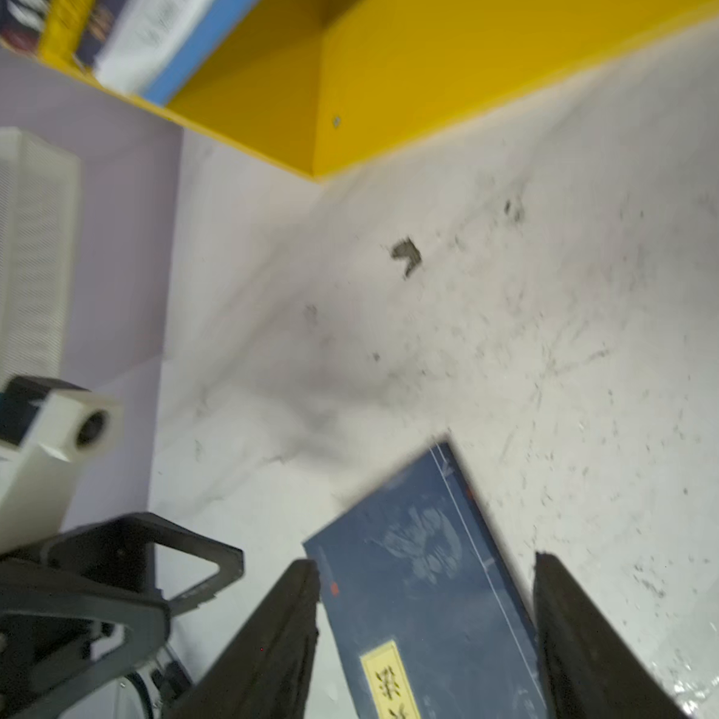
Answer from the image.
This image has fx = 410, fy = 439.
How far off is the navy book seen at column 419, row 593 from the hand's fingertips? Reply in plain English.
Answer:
17.1 cm from the fingertips.
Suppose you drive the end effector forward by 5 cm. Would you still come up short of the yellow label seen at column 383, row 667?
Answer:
yes
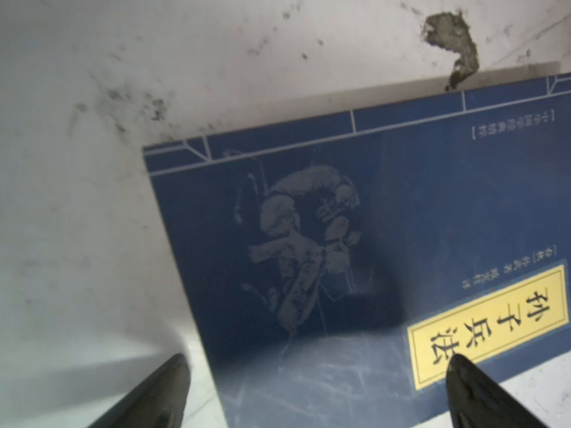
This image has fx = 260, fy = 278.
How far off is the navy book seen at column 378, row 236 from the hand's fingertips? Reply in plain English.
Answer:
5.2 cm from the fingertips.
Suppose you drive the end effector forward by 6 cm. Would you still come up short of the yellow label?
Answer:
no
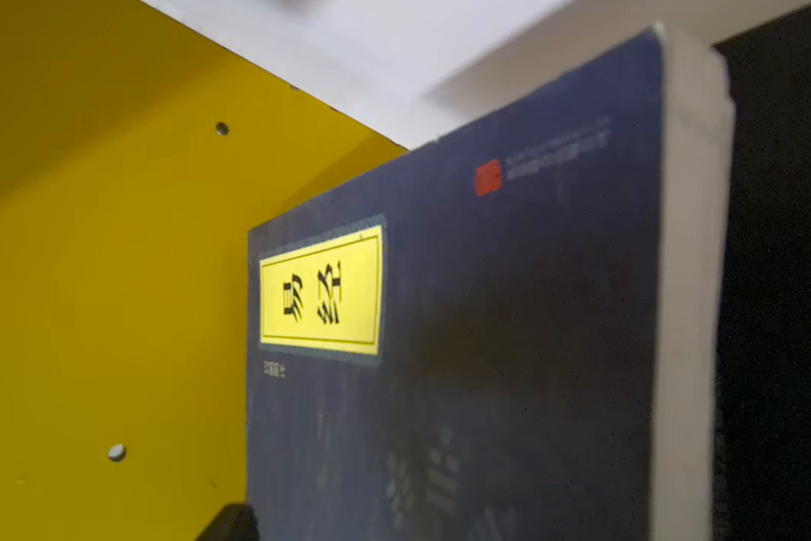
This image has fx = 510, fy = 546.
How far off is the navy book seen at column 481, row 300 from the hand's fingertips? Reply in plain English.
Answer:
4.6 cm from the fingertips.
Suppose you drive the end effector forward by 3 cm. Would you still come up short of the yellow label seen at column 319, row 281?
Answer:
yes
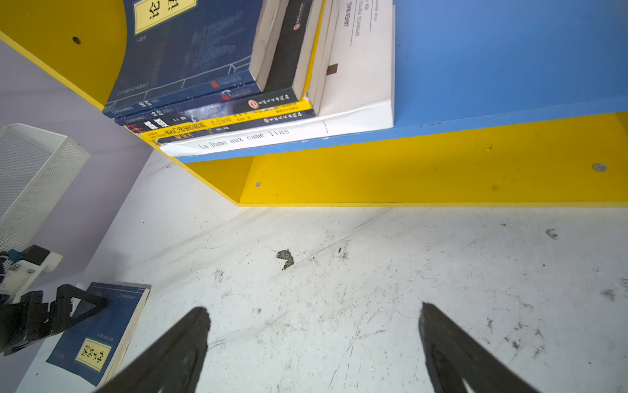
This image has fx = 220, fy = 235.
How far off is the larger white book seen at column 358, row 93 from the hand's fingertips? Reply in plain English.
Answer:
15.4 cm from the fingertips.
